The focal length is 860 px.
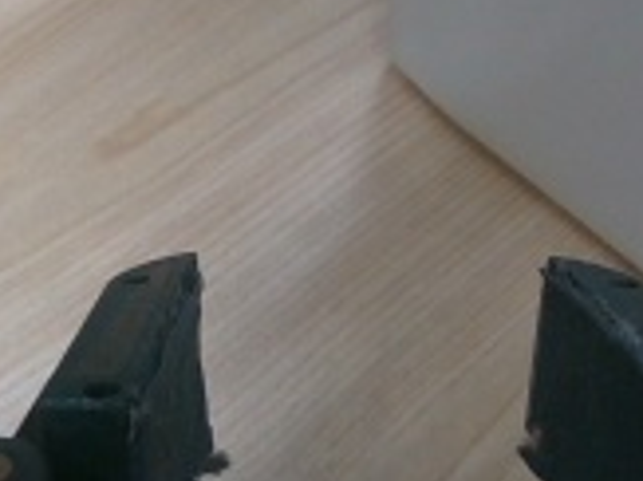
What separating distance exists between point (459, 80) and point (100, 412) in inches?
4.85

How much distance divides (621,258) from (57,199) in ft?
0.402

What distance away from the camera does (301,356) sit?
0.563 feet

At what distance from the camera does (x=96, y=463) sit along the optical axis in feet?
0.249

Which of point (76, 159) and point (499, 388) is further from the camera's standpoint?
point (76, 159)

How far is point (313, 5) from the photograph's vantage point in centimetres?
21.5

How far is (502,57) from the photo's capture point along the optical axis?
0.161 m

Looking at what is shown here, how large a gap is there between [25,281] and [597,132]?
119mm

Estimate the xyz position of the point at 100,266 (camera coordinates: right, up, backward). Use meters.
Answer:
(-0.048, -0.006, -0.183)

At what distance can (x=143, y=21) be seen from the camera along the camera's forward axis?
0.215m

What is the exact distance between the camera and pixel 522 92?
0.163 meters

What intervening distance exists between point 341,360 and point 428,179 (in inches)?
1.82

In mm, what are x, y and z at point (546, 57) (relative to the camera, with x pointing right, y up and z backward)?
(38, 31, -151)

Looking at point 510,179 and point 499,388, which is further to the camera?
point 510,179

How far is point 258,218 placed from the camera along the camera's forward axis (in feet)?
0.614

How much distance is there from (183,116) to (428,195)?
0.196 feet

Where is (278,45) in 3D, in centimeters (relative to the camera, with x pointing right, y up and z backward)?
(-1.1, 4.7, -21.0)

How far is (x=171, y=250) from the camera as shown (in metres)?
0.184

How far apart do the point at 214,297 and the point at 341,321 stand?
0.088 ft

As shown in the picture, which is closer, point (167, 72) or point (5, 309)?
point (5, 309)

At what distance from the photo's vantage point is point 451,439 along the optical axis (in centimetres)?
16.2
